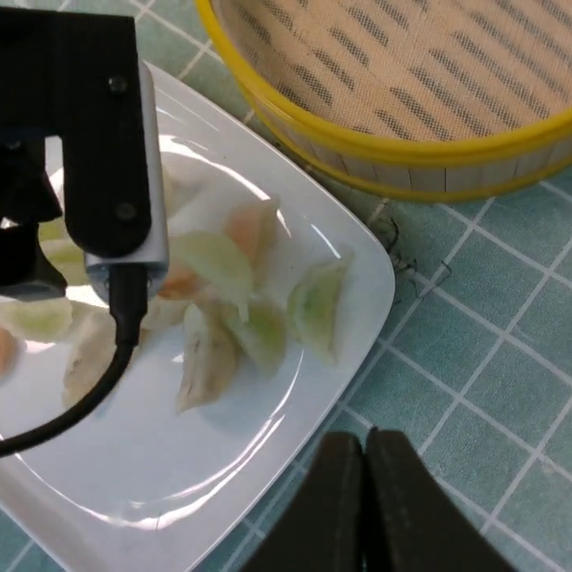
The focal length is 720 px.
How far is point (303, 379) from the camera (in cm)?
37.7
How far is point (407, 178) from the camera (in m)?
0.357
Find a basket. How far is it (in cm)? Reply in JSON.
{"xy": [356, 140], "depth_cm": 32.9}
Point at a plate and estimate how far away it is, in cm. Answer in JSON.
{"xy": [126, 495], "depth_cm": 38.7}
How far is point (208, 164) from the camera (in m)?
0.405
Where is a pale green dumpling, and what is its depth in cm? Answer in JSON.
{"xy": [313, 299], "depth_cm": 37.4}
